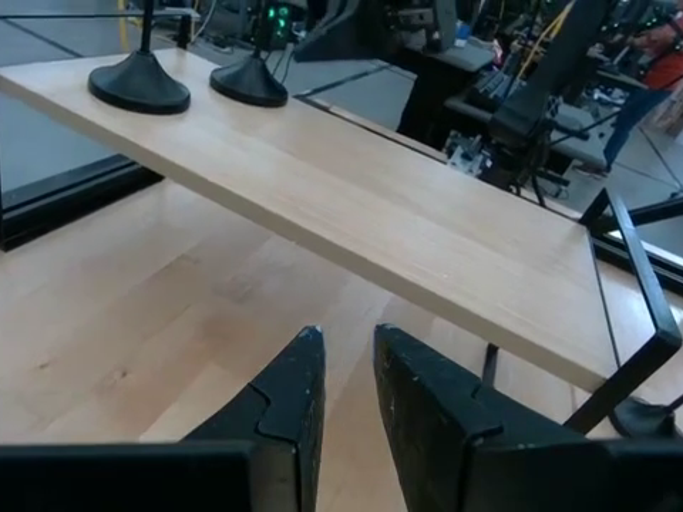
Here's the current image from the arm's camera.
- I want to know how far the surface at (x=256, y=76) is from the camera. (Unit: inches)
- 14.8 inches
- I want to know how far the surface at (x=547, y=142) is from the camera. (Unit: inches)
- 28.8 inches
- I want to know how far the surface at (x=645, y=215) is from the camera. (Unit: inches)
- 27.4 inches
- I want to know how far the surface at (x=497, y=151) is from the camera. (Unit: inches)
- 30.6 inches
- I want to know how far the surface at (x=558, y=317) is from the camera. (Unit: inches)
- 9.9 inches
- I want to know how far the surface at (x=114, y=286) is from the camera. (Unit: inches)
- 14.2 inches
